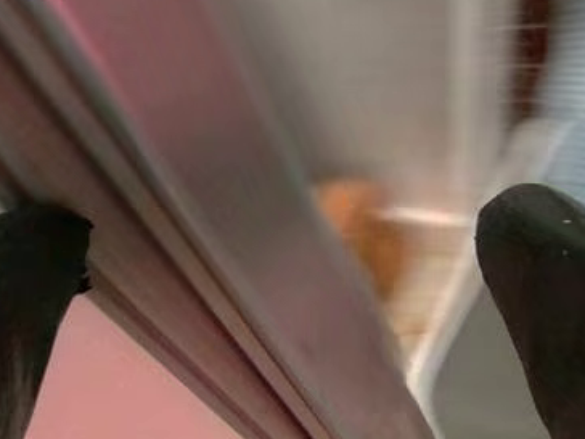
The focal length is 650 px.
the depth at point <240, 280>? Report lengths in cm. Approximately 11.4cm.
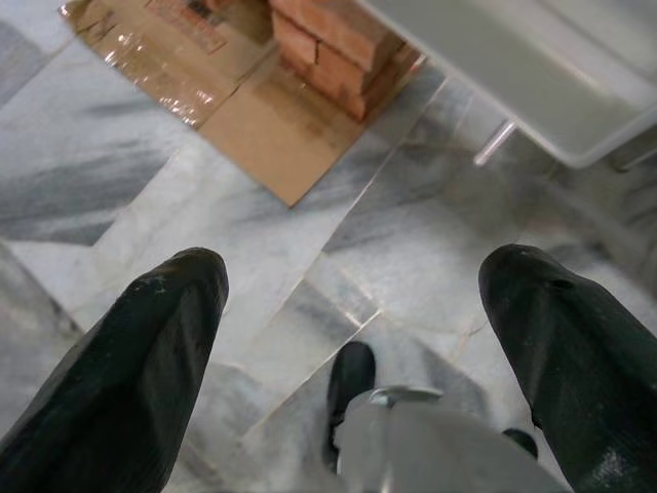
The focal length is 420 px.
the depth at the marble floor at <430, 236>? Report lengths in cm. Approximately 70.4cm.
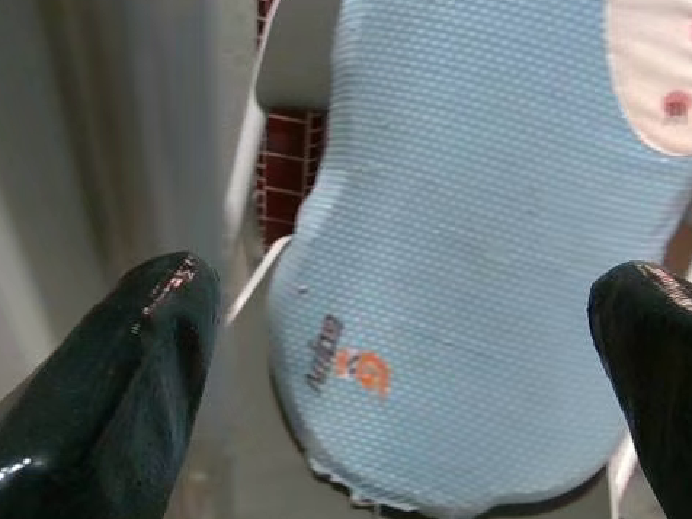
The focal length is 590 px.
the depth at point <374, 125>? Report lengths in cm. Approximately 42.7cm.
